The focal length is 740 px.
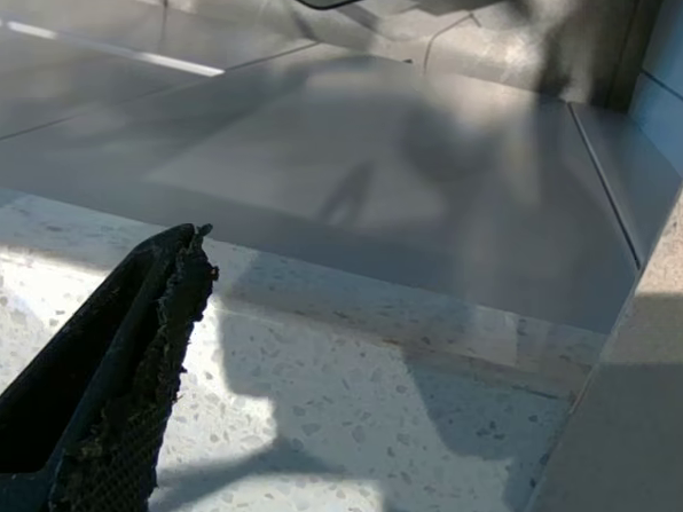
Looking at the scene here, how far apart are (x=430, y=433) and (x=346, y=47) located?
746 mm

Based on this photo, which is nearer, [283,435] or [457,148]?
[283,435]

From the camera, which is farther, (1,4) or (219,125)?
(1,4)

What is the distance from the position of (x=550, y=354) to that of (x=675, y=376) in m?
0.035

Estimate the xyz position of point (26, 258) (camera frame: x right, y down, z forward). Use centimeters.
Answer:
(-8.2, 0.1, 20.5)

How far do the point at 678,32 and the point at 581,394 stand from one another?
1.812 ft

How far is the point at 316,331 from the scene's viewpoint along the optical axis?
0.622 feet

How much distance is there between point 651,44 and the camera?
2.364ft

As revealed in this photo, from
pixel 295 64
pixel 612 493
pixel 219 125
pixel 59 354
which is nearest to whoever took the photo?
pixel 59 354

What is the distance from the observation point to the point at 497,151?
0.511m

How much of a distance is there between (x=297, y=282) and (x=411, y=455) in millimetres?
57

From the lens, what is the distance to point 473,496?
0.634 feet

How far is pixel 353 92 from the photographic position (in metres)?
0.615

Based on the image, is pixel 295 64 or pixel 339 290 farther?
pixel 295 64

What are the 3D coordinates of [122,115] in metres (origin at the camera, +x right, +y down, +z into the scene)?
(-0.119, -0.077, 0.424)

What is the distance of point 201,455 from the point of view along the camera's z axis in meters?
0.206

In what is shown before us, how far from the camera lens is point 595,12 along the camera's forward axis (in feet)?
2.589

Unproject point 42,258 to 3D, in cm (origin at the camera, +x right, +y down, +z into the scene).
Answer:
(-7.8, 0.1, 20.5)

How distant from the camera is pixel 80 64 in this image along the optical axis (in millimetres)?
526

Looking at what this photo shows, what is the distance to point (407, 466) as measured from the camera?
194mm

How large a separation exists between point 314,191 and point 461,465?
0.195m

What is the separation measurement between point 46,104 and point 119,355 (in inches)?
14.36

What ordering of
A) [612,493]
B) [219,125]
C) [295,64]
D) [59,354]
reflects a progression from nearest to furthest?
1. [59,354]
2. [612,493]
3. [219,125]
4. [295,64]
